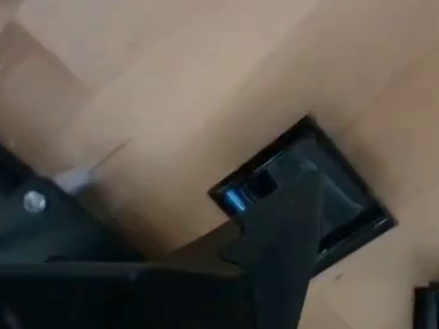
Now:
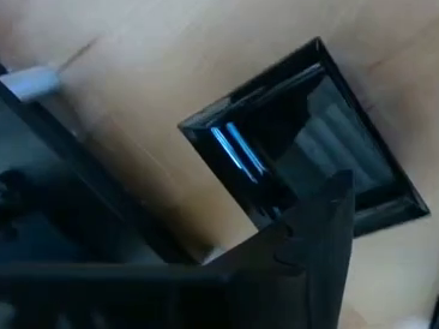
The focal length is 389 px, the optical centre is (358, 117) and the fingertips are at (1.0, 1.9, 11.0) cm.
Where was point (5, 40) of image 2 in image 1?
[44, 152]
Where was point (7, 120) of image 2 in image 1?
[58, 214]
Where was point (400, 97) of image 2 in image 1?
[365, 150]
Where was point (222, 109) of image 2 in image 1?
[244, 174]
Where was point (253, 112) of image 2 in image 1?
[262, 174]
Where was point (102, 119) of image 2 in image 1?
[126, 205]
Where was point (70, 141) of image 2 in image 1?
[105, 224]
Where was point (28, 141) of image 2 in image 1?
[74, 227]
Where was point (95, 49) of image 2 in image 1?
[128, 147]
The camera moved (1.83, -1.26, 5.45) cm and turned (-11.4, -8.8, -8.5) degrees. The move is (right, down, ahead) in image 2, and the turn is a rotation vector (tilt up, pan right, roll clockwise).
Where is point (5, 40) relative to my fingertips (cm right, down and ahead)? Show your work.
In image 1: (44, 152)
Lens distortion: small
With the camera's turn undone = (44, 152) rotated by (11.4, 8.8, 8.5) degrees = (133, 36)
Disparity in x = 133 − 5 = 128 px
Pixels from centre = 133 − 358 = -225 px
Depth = (focal length × move right − pixels from centre × move ahead) / disparity = (389 × 1.83 − (-225) × 5.45) / 128 = (711.87 − (-1226.25)) / 128 = 1938.12 / 128 = 15.1 cm
Right of the camera ≈ -13.9 cm
Down from the camera ≈ -3.1 cm
From the fingertips = (right, down, depth) − fingertips = (-13.9, -3.1, 15.1) − (1.0, 1.9, 11.0) = (-14.9, -5.0, 4.1) cm
Between the fingers? no
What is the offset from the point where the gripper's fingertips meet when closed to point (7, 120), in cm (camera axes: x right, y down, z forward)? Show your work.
In image 1: (58, 214)
Lens distortion: small
With the camera's turn undone = (58, 214) rotated by (11.4, 8.8, 8.5) degrees = (144, 94)
Disparity in x = 144 − 7 = 137 px
Pixels from centre = 144 − 358 = -214 px
Depth = (focal length × move right − pixels from centre × move ahead) / disparity = (389 × 1.83 − (-214) × 5.45) / 137 = (711.87 − (-1166.3)) / 137 = 1878.17 / 137 = 13.7 cm
Right of the camera = (x − centre x) × depth / focal length = (7 − 358) × 13.7 / 389 = -12.4 cm
Down from the camera = (y − centre y) × depth / focal length = (120 − 117) × 13.7 / 389 = 0.1 cm
From the fingertips = (right, down, depth) − fingertips = (-12.4, 0.1, 13.7) − (1.0, 1.9, 11.0) = (-13.4, -1.8, 2.7) cm
Between the fingers? no
